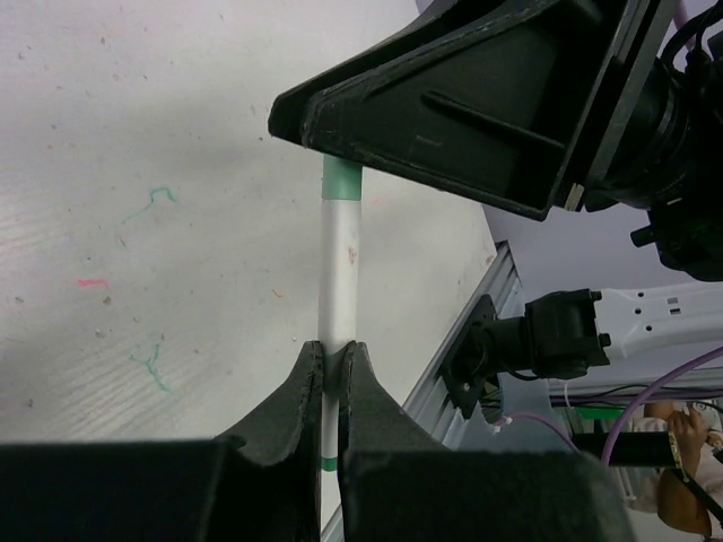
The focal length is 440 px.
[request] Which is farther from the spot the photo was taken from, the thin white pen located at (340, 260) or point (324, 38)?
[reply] point (324, 38)
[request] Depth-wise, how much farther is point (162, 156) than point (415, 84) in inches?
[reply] ~4.5 inches
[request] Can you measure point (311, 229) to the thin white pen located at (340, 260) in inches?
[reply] ~7.9 inches
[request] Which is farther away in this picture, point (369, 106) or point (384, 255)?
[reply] point (384, 255)
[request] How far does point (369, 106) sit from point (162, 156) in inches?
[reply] ~6.5 inches
